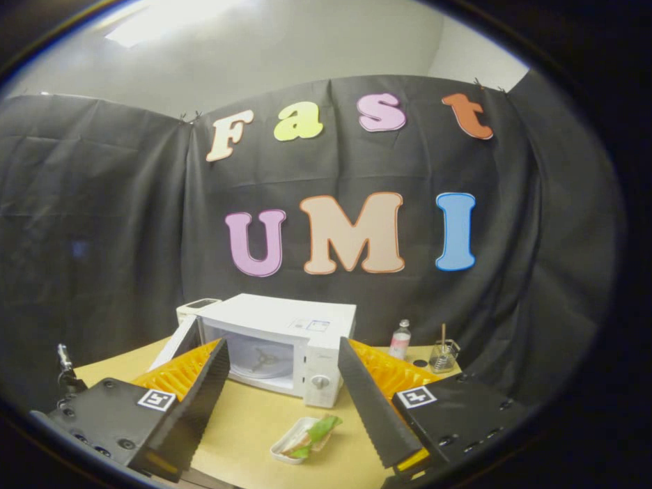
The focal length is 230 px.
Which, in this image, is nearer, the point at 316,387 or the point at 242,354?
the point at 316,387

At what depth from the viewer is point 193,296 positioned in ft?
3.286

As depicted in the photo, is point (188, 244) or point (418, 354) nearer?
point (418, 354)

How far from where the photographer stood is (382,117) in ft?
2.447

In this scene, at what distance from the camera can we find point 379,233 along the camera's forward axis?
770 millimetres

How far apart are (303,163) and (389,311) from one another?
2.351 feet

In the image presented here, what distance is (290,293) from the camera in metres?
0.863

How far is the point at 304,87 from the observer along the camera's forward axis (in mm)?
820

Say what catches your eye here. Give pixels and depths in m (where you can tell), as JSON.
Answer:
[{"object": "sandwich tray", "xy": [304, 439]}, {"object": "white microwave", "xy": [317, 328], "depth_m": 0.490}, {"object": "small bottle", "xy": [400, 338], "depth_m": 0.625}, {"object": "wooden table", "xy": [248, 425]}]

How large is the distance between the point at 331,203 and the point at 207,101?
3.502 feet

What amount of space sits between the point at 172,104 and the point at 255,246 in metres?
1.042

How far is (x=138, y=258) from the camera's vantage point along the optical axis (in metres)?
0.750

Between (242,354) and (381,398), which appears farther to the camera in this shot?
(242,354)

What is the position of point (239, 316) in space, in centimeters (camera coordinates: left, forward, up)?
(22.3, 53.2, -21.8)

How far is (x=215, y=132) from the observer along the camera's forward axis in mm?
948

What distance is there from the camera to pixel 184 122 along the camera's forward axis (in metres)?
0.953

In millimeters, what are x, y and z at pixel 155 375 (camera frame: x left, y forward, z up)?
(82, 70, -77)

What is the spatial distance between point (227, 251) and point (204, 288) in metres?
0.274
